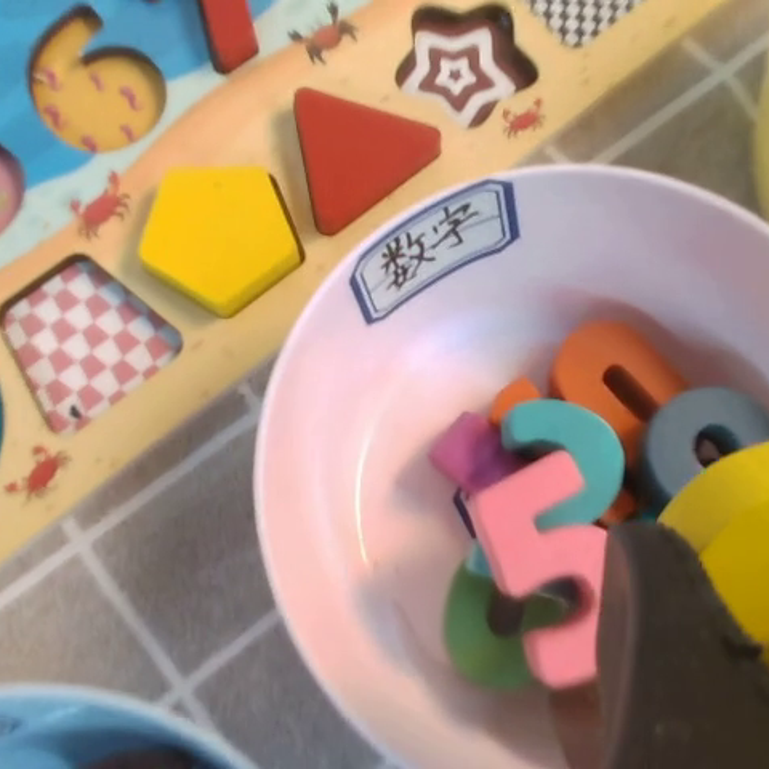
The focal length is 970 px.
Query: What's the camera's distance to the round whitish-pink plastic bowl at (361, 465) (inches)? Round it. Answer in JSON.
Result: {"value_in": 9}
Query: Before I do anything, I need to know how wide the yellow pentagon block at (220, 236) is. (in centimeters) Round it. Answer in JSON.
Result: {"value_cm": 3}
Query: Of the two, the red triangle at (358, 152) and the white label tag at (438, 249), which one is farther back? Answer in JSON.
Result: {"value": "red triangle"}
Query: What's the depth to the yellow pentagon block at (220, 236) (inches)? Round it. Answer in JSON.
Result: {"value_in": 9}
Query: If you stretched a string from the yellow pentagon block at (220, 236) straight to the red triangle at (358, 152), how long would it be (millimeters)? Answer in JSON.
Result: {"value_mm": 40}
